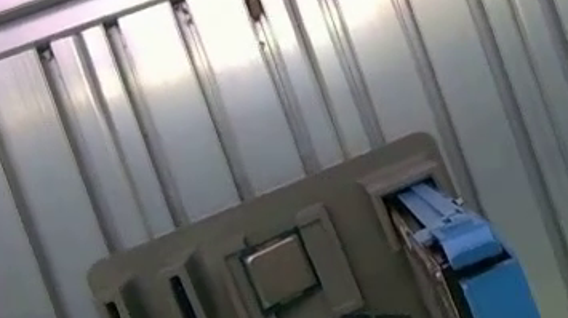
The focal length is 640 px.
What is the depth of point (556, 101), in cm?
36.9
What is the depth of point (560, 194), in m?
0.368
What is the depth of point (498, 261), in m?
0.206
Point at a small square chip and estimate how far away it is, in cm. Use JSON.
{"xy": [279, 270], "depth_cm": 34.2}
